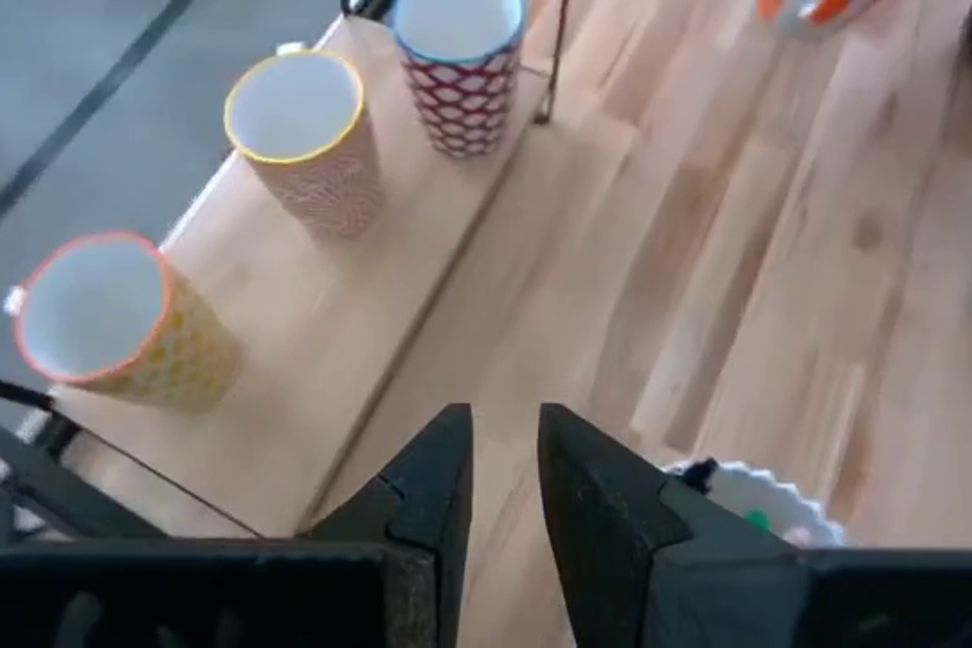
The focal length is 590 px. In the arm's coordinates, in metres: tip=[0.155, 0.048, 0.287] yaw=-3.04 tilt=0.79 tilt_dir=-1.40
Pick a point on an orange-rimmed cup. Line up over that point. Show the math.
Orange-rimmed cup: at (121, 333)
Spot straight below the gripper: (512, 551)
Gap right in the picture ≈ -0.214 m
Gap up in the picture ≈ 0.106 m
Picture right, in the arm's axes = (cos(yaw), sin(yaw)) = (cos(-3.04), sin(-3.04)) = (-0.995, -0.101)
Picture up, in the arm's axes = (-sin(yaw), cos(yaw)) = (0.101, -0.995)
Move = gap right × picture right + gap up × picture up = -0.214 × (-0.995, -0.101) + 0.106 × (0.101, -0.995) = (0.224, -0.084) m
New position = tip + move = (0.155, 0.048) + (0.224, -0.084) = (0.379, -0.036) m
Length of the move = √(0.224² + (-0.084)²) = 0.239 m
Already lined up (within 0.02 m)? 0.239 ≥ 0.02, so no
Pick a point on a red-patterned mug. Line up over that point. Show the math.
Red-patterned mug: at (458, 35)
Spot straight below the gripper: (512, 551)
Gap right in the picture ≈ -0.023 m
Gap up in the picture ≈ 0.306 m
Picture right, in the arm's axes = (cos(yaw), sin(yaw)) = (cos(-3.04), sin(-3.04)) = (-0.995, -0.101)
Picture up, in the arm's axes = (-sin(yaw), cos(yaw)) = (0.101, -0.995)
Move = gap right × picture right + gap up × picture up = -0.023 × (-0.995, -0.101) + 0.306 × (0.101, -0.995) = (0.054, -0.302) m
New position = tip + move = (0.155, 0.048) + (0.054, -0.302) = (0.209, -0.254) m
Length of the move = √(0.054² + (-0.302)²) = 0.307 m
Already lined up (within 0.02 m)? 0.307 ≥ 0.02, so no
